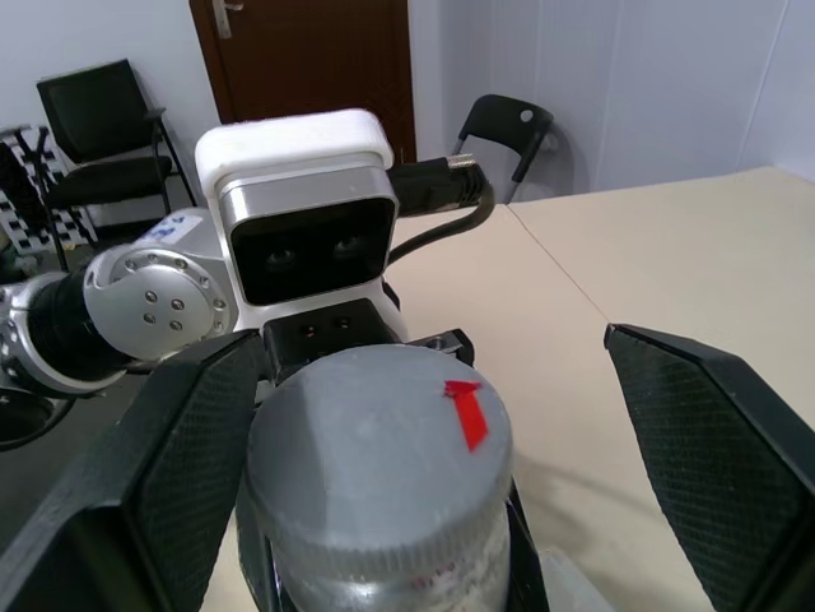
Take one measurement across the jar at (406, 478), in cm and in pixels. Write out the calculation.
True span ≈ 4.3 cm
Endpoints: (243, 478), (511, 478)
Span in the image = 511 − 243 = 268 px
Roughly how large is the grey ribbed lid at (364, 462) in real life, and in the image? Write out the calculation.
True span ≈ 4.2 cm
Endpoints: (247, 462), (510, 462)
Span in the image = 510 − 247 = 263 px
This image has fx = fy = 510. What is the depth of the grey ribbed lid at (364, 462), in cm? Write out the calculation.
Distance = focal length × true span / span in the image = 510 × 4.2 / 263 = 8.1 cm
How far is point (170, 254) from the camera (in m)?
0.213
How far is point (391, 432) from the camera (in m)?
0.079
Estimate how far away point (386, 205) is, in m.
0.124
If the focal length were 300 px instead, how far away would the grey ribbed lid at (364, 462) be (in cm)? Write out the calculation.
Distance = focal length × true span / span in the image = 300 × 4.2 / 263 = 4.8 cm
